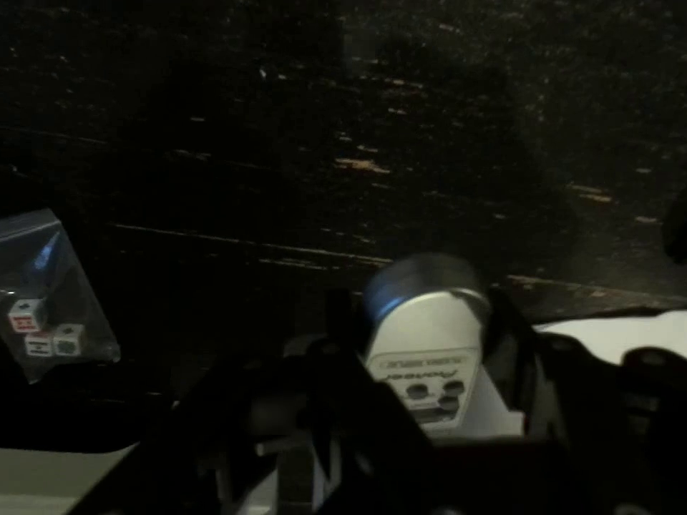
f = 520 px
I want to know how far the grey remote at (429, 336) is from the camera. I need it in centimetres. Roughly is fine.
16 cm.

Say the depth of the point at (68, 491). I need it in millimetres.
It's roughly 320 mm from the lens.

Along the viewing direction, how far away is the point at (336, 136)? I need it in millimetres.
298 mm from the camera.

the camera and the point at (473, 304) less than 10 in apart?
yes

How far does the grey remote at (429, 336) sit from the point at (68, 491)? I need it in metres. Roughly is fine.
About 0.28 m.

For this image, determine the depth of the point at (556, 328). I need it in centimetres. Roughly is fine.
It's 40 cm away.

